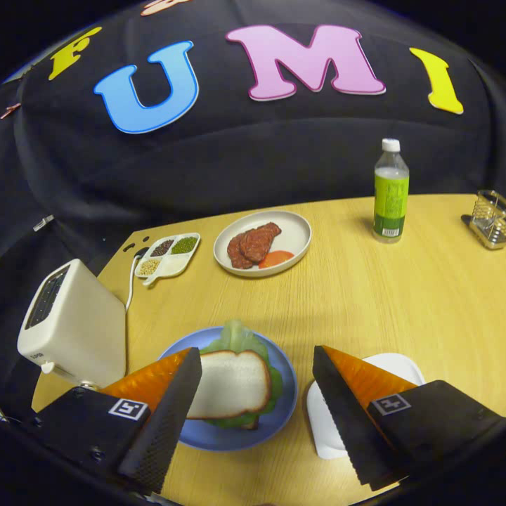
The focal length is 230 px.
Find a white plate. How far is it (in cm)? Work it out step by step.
Pixel: (294, 237)
Edges: (214, 256), (311, 231)
Apparent size = sqrt((311 - 214)^2 + (256 - 231)^2) = 100 px
Real size: about 20.8 cm
Distance from the camera = focal length * real size / apparent size = 230 * 20.8 / 100 = 47.8 cm
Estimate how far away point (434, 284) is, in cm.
29.0
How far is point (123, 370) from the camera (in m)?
0.286
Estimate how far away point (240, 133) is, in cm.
50.1
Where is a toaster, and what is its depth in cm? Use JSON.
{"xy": [72, 336], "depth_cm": 21.5}
